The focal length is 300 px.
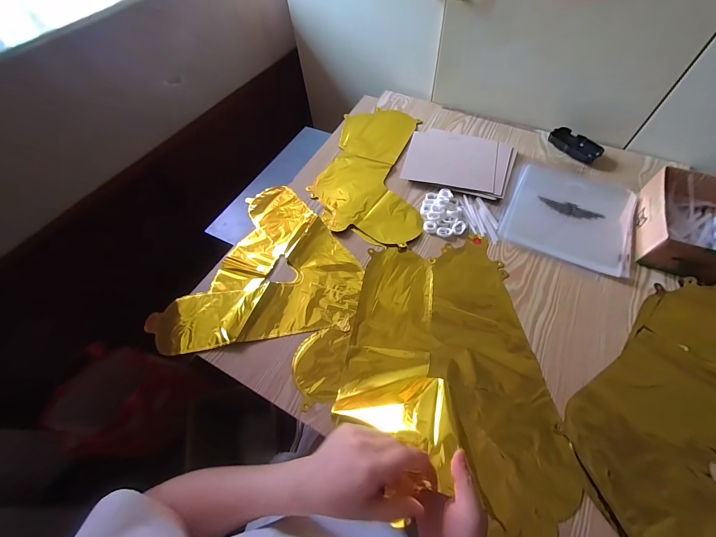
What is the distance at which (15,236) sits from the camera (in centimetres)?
62.5

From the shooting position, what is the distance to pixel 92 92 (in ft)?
2.136

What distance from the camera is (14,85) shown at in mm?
509

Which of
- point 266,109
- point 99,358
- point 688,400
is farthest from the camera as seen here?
point 266,109

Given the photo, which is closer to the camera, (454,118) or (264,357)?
(264,357)

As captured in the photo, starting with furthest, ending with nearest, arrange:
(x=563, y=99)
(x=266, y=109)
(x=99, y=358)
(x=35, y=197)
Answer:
(x=266, y=109)
(x=99, y=358)
(x=563, y=99)
(x=35, y=197)

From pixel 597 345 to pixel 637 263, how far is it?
19.3 centimetres

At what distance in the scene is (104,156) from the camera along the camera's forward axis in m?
0.668

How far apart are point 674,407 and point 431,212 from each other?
0.453 meters

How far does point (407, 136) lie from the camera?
74.1cm

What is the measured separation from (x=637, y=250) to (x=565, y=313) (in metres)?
0.195

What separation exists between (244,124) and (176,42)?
35.0cm

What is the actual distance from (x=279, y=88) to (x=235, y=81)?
21.8 centimetres

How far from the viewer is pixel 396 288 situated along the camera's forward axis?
1.734ft

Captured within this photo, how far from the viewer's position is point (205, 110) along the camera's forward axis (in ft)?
3.158

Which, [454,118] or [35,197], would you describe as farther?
[454,118]

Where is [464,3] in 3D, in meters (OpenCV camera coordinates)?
(0.221, -0.548, 0.622)

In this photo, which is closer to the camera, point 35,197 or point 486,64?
point 35,197

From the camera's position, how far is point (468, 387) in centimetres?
43.8

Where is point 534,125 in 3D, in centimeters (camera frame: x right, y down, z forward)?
(44.3, -35.7, 75.3)

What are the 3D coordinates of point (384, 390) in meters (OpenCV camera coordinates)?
(0.039, 0.179, 0.438)

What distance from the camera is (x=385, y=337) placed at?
484 millimetres

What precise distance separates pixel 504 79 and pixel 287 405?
828mm
